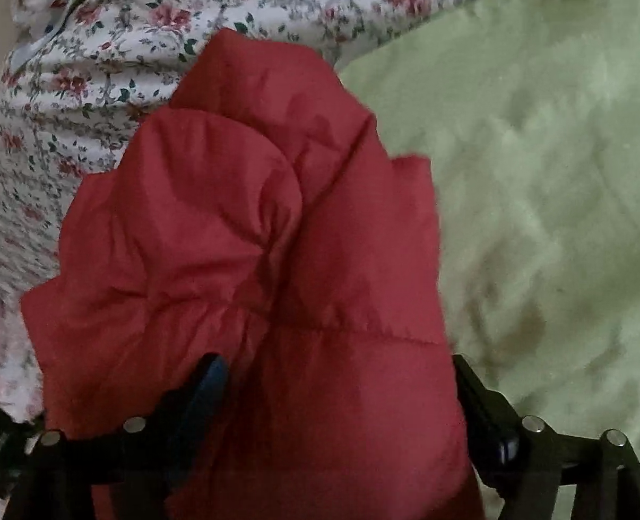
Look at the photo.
the surface at (490, 256) depth (from camera) (mm): 137
the surface at (606, 331) z-depth (mm): 86
the surface at (417, 88)-the surface at (422, 301) closer to camera: surface at (422, 301)
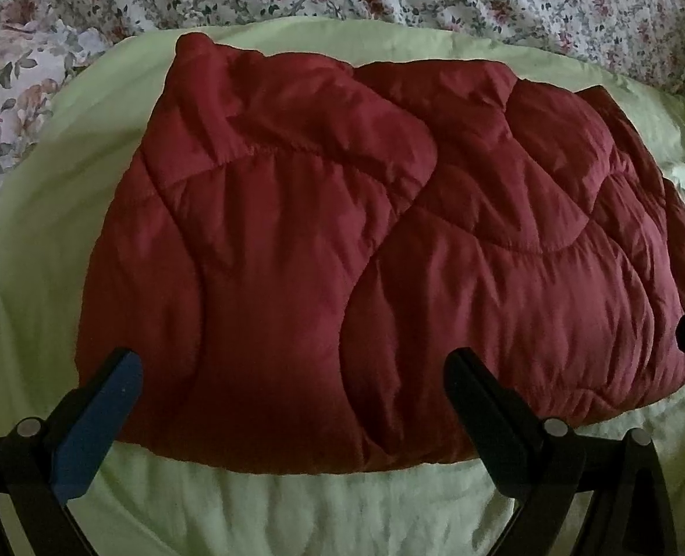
the surface at (304, 403) depth (from camera) (mm): 146
the surface at (230, 448) z-depth (mm): 149
the surface at (300, 94)-the surface at (593, 303) closer to camera: surface at (593, 303)
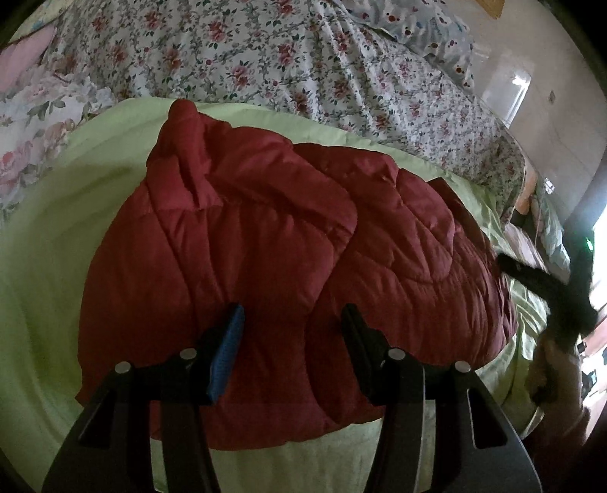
the surface at (382, 214) depth (from camera) (mm): 206
the surface at (122, 328) z-depth (mm): 96
the surface at (256, 262)-the surface at (364, 427) closer to camera: surface at (256, 262)
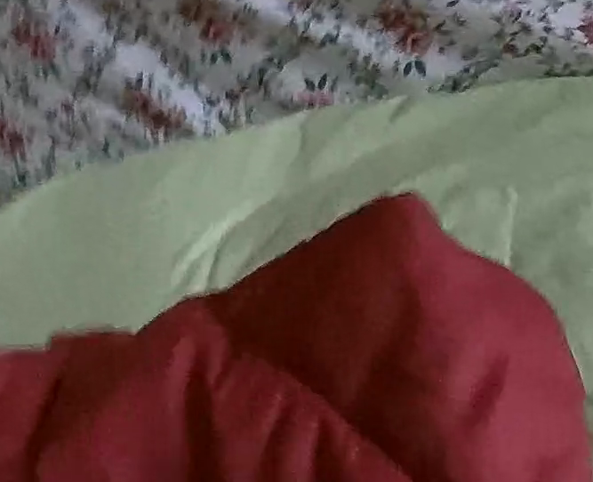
the surface at (122, 167) depth (from camera) (mm): 450
the surface at (148, 76) z-depth (mm): 425
the surface at (36, 186)-the surface at (168, 427) closer to camera: surface at (168, 427)
